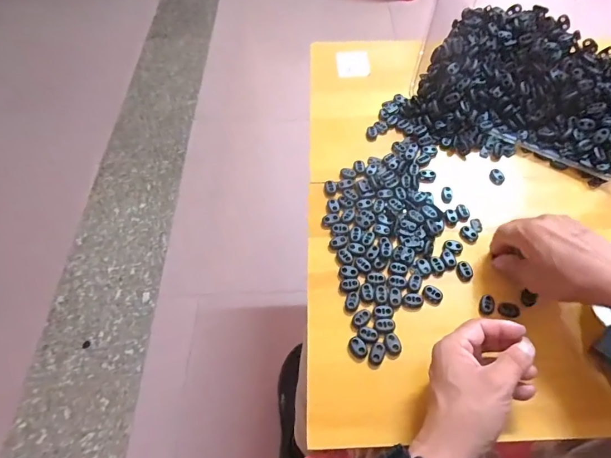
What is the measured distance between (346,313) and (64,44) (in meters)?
1.769

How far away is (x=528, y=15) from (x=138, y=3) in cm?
173.1

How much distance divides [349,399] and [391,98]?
16.55 inches

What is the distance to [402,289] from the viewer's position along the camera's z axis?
1.384ft

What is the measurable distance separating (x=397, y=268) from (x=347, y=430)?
0.559 ft

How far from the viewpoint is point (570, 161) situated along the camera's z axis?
0.486m

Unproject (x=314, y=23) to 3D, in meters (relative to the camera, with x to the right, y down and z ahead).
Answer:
(0.044, -0.883, 1.686)

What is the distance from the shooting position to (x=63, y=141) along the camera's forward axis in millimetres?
1527

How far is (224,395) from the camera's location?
904mm

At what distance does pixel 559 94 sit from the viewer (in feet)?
1.647

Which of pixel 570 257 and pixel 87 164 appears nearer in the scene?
pixel 570 257

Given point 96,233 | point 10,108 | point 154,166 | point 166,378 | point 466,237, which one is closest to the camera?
point 466,237

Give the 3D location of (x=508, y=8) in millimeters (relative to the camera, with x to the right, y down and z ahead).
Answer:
(295, -318, 542)

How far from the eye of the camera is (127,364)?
89.8cm

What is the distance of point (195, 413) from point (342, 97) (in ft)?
2.298

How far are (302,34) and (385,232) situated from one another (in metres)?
1.449

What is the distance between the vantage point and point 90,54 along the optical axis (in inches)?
64.96

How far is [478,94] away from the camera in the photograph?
1.705ft

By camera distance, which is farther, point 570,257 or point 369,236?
point 369,236

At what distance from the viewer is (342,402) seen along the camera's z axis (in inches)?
14.94

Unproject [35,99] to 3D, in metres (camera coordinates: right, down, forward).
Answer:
(-0.953, -0.463, 1.488)

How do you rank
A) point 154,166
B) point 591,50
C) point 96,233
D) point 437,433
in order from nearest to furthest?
point 437,433 < point 591,50 < point 96,233 < point 154,166

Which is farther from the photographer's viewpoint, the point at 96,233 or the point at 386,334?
the point at 96,233
